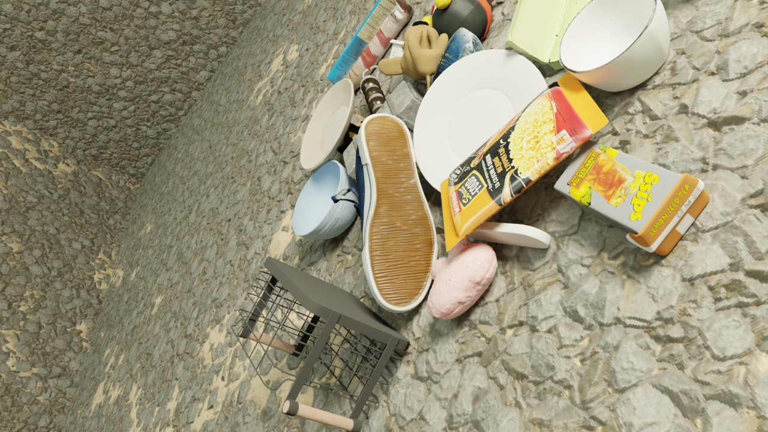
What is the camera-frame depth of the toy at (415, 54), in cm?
86.4
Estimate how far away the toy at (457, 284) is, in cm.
67.6
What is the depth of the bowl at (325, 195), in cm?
99.7
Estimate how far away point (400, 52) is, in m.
0.96
